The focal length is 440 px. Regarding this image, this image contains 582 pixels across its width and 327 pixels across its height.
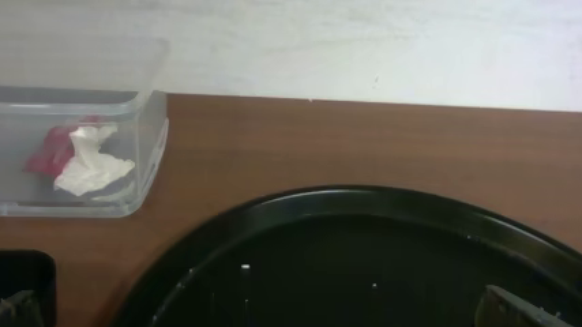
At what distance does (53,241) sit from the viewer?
1.121ft

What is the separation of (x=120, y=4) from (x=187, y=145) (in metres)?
0.21

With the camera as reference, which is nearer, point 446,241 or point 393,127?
point 446,241

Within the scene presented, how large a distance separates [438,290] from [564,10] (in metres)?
0.43

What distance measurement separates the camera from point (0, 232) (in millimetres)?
346

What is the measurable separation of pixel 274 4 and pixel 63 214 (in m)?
0.35

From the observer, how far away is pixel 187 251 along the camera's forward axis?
32.4 centimetres

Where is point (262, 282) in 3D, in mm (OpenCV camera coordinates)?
(-21, 86, 321)

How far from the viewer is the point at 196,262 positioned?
32.8 cm

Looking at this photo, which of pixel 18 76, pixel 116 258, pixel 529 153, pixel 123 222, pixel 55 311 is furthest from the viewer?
pixel 18 76

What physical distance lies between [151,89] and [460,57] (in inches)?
16.38

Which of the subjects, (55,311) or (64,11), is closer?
(55,311)

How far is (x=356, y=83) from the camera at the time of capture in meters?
0.61

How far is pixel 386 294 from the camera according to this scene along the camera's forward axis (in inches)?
12.69

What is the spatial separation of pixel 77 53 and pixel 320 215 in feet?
1.32

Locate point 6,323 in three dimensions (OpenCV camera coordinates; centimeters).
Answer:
(-5.3, 3.0, 7.9)

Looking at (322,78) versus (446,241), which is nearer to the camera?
(446,241)

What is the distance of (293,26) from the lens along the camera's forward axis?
0.56 m

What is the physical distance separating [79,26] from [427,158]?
45.7 centimetres

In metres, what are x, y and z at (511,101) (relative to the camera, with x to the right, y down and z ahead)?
(0.303, -0.086, 0.626)

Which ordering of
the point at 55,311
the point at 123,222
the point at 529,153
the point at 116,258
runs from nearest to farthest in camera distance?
the point at 55,311
the point at 116,258
the point at 123,222
the point at 529,153

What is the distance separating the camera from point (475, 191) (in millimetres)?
454

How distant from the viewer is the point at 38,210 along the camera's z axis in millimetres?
363
